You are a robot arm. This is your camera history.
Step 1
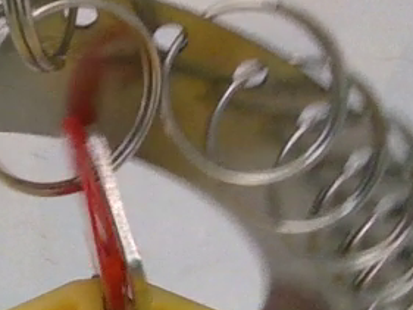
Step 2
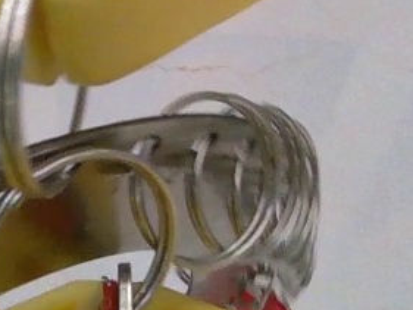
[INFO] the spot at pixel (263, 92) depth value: 47.3 cm
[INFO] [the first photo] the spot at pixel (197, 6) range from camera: 57.3 cm
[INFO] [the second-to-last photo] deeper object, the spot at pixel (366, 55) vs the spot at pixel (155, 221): the spot at pixel (366, 55)
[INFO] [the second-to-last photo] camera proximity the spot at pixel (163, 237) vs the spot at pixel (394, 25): the spot at pixel (163, 237)
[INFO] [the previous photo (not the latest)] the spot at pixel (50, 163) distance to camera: 37.3 cm
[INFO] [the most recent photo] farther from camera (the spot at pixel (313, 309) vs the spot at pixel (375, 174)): the spot at pixel (375, 174)
